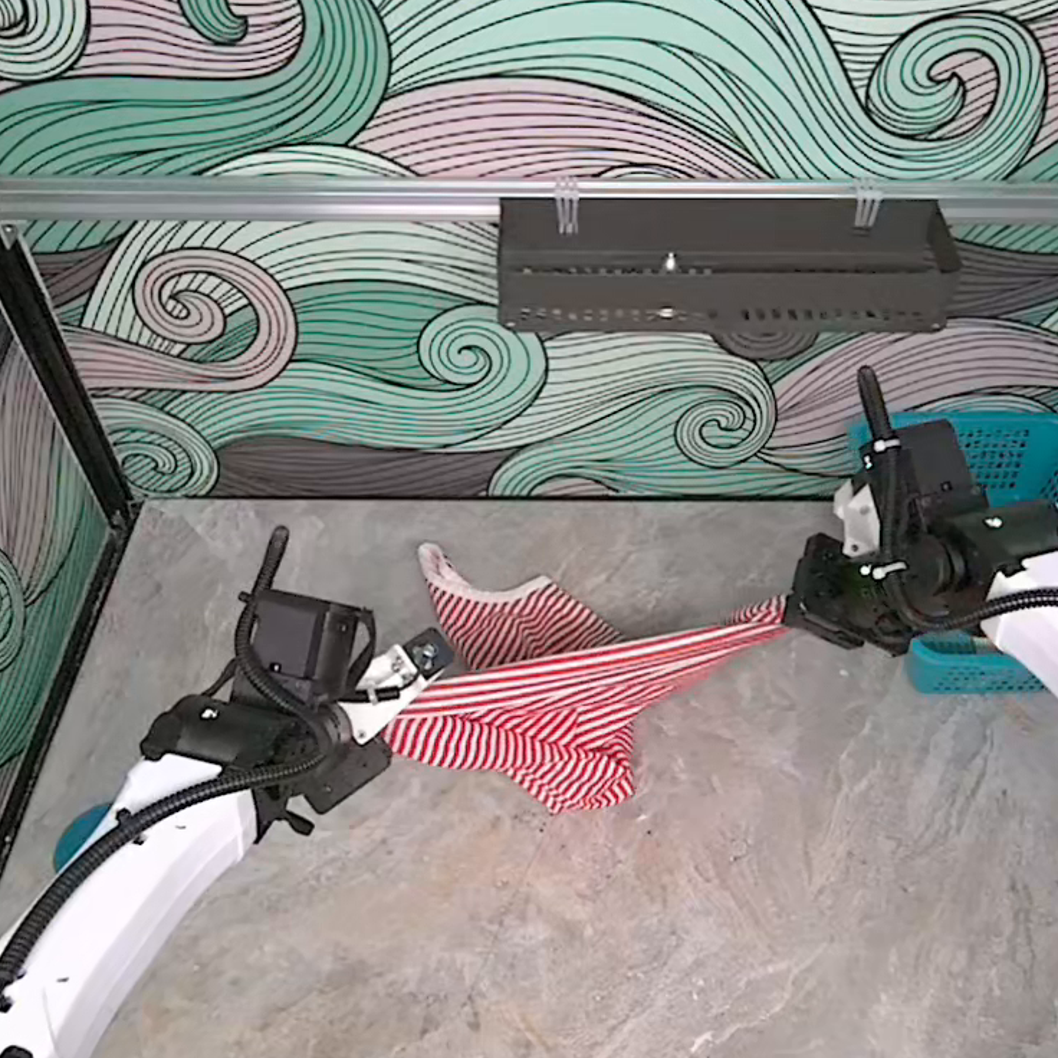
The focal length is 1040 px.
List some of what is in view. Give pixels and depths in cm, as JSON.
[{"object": "black perforated metal shelf", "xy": [866, 260], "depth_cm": 97.0}]
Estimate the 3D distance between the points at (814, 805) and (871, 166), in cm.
59.5
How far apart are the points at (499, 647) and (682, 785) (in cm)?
23.5
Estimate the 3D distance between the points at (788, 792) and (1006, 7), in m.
0.703
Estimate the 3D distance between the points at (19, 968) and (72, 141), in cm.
78.5
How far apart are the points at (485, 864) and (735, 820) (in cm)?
23.6
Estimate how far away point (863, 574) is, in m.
0.753
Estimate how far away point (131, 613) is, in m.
1.133
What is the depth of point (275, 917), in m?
0.913
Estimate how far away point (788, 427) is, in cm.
120.5
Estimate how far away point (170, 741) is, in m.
0.575
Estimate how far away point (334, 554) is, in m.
1.190
